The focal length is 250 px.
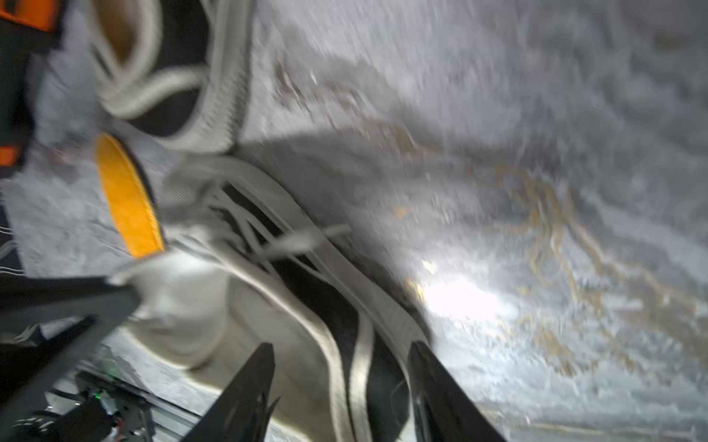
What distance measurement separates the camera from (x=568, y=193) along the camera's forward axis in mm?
131

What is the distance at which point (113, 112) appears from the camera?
163 millimetres

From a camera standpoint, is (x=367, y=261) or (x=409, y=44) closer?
(x=409, y=44)

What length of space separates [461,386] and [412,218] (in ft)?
0.376

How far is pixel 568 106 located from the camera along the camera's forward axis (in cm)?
12.5

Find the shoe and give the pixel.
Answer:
[325, 306]

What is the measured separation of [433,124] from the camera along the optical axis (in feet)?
0.492

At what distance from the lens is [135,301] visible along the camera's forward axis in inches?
5.22

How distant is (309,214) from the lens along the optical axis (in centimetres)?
19.3

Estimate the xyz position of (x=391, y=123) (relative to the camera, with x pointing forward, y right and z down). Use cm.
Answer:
(15.9, 3.1, -5.5)

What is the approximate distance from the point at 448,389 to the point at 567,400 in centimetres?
14.2

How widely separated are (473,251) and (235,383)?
0.460 ft

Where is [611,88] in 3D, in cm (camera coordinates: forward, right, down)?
(11.8, 12.9, -5.7)

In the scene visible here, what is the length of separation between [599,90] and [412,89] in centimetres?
8.9

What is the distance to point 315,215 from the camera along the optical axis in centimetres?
19.2

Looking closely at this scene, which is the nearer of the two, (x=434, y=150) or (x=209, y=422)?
(x=209, y=422)

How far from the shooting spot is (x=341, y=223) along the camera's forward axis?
7.27 inches

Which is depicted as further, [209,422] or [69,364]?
[69,364]

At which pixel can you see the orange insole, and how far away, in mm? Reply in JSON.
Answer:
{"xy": [126, 199], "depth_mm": 275}
